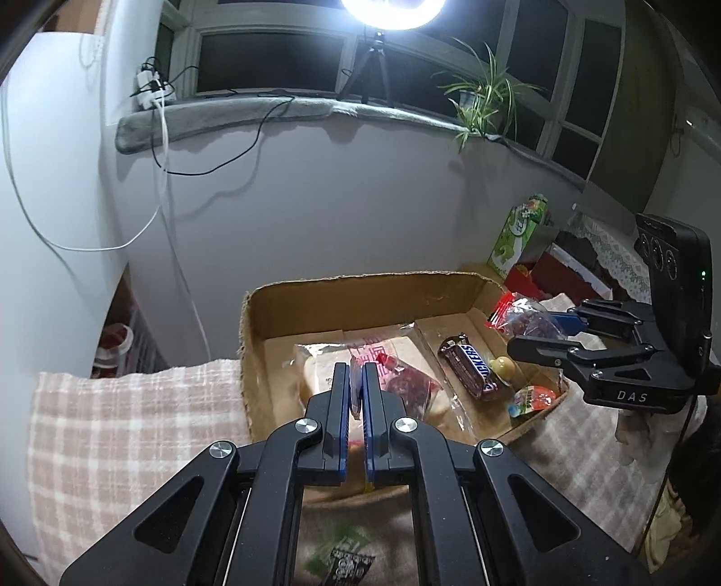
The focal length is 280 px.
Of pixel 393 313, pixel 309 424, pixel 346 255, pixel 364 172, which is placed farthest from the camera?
pixel 346 255

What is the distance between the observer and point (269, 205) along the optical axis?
1.779 feet

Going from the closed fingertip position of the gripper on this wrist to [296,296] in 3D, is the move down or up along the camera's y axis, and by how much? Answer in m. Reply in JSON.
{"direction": "up", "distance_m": 0.038}

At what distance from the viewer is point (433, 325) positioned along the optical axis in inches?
11.83

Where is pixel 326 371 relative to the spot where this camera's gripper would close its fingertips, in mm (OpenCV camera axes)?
(-20, 14, 57)

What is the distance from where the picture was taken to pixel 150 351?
61.7 centimetres

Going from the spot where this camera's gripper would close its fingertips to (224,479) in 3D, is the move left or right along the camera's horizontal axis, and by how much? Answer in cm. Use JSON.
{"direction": "left", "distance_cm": 3.3}

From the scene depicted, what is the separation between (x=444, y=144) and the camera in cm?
57.1

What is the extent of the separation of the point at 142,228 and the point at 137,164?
145 mm

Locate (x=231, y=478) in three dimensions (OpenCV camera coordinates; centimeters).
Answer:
(-3.3, 4.8, 5.7)

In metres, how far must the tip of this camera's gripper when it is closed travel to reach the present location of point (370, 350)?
0.07

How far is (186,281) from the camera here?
1.903 ft

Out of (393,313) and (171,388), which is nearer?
(171,388)

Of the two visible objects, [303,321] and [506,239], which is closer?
[303,321]

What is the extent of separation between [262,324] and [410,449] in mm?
193

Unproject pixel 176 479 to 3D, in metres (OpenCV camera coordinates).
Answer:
(-0.046, 0.047, 0.049)

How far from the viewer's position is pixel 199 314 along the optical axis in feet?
2.16

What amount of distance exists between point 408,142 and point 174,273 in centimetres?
62.1

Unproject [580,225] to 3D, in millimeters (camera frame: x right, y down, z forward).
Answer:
(1042, -345, 938)

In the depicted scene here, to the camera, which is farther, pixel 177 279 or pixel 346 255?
pixel 346 255

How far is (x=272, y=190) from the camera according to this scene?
1.722 feet

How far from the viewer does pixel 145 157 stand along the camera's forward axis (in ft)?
1.19

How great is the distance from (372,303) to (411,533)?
0.684ft

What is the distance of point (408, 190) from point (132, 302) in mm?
757

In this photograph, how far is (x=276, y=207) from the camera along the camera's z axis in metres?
0.55

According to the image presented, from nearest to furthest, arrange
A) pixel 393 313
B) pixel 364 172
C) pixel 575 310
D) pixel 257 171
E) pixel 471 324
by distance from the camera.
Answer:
pixel 575 310 → pixel 393 313 → pixel 471 324 → pixel 257 171 → pixel 364 172

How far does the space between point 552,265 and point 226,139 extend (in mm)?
914
